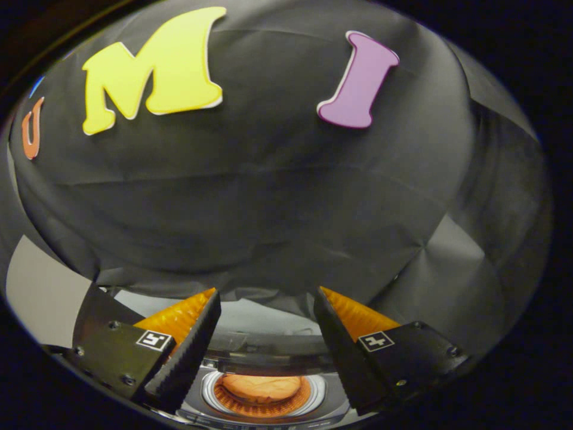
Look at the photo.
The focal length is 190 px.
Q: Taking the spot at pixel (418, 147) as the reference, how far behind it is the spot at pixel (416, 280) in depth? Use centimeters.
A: 10.6 cm
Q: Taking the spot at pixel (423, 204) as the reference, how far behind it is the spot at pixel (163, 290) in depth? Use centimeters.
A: 51.3 cm
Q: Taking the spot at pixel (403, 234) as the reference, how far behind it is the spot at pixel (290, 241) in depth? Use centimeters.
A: 17.4 cm
